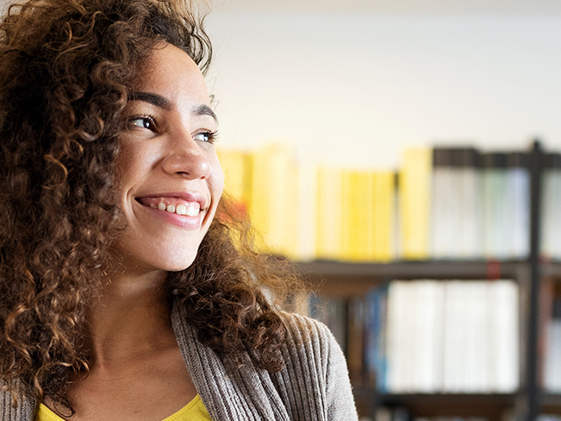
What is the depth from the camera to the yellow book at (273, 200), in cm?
231.1
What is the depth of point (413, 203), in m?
2.31
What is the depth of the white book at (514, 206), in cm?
232.6
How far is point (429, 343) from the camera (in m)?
2.32
